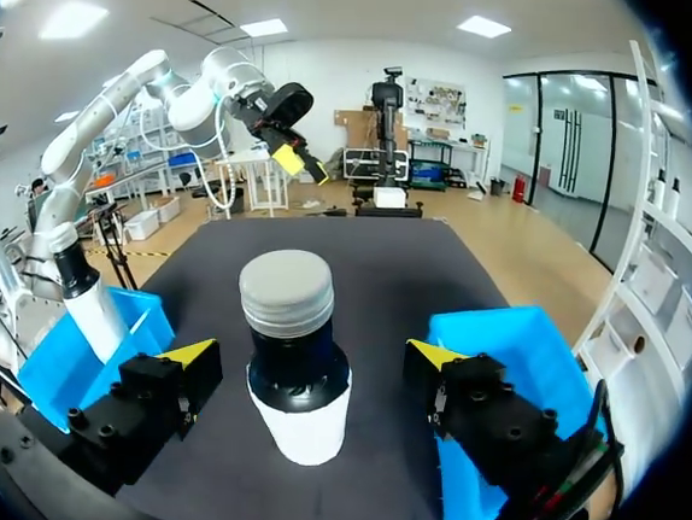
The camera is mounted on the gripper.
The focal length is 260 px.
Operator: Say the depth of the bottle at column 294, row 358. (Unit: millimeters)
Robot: It's 104 mm away.
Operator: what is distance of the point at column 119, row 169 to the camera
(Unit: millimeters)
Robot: About 2035 mm from the camera.
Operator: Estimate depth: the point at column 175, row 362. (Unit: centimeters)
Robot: Roughly 7 cm.
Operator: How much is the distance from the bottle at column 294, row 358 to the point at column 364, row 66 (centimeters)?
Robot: Somewhere around 455 cm.
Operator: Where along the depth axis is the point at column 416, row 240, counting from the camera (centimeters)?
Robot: It's about 57 cm away.
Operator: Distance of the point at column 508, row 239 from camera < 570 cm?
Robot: yes
